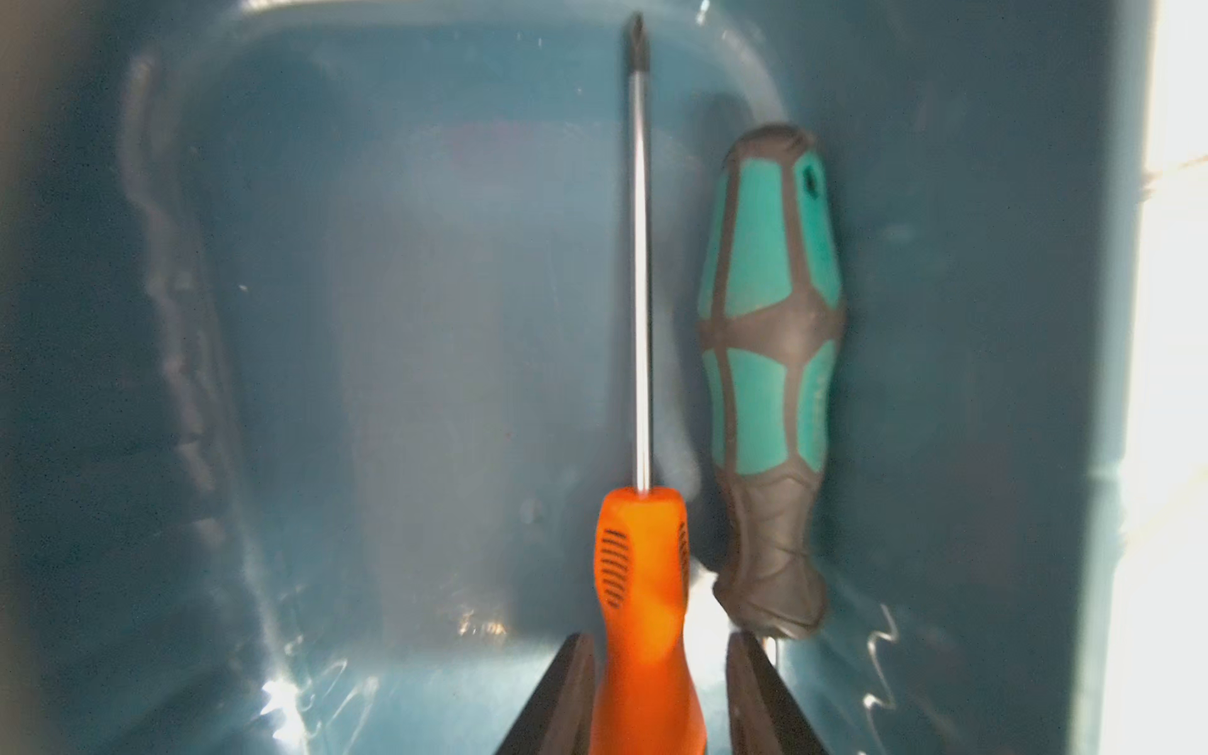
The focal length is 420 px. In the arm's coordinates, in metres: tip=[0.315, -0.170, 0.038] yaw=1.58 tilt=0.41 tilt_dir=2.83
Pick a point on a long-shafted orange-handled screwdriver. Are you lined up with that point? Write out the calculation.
Long-shafted orange-handled screwdriver: at (645, 575)
Going straight down, the gripper lands at: (637, 641)
Gap right in the picture ≈ 0.002 m
Gap up in the picture ≈ 0.016 m
Picture right, in the arm's axes = (cos(yaw), sin(yaw)) = (cos(1.58), sin(1.58)) = (-0.009, 1.000)
Picture up, in the arm's axes = (-sin(yaw), cos(yaw)) = (-1.000, -0.009)
Move = gap right × picture right + gap up × picture up = 0.002 × (-0.009, 1.000) + 0.016 × (-1.000, -0.009) = (-0.016, 0.002) m
Target = tip + move = (0.315, -0.170) + (-0.016, 0.002) = (0.299, -0.168) m
Distance to move = √((-0.016)² + 0.002²) = 0.016 m
Lined up (within 0.02 m)? 0.016 < 0.02, so yes
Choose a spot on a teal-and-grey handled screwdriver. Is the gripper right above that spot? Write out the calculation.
Teal-and-grey handled screwdriver: at (770, 367)
Going straight down, the gripper lands at: (637, 641)
Gap right in the picture ≈ 0.027 m
Gap up in the picture ≈ 0.058 m
Picture right, in the arm's axes = (cos(yaw), sin(yaw)) = (cos(1.58), sin(1.58)) = (-0.009, 1.000)
Picture up, in the arm's axes = (-sin(yaw), cos(yaw)) = (-1.000, -0.009)
Move = gap right × picture right + gap up × picture up = 0.027 × (-0.009, 1.000) + 0.058 × (-1.000, -0.009) = (-0.058, 0.026) m
Target = tip + move = (0.315, -0.170) + (-0.058, 0.026) = (0.257, -0.144) m
Distance to move = √((-0.058)² + 0.026²) = 0.064 m
Lined up (within 0.02 m)? 0.064 ≥ 0.02, so no
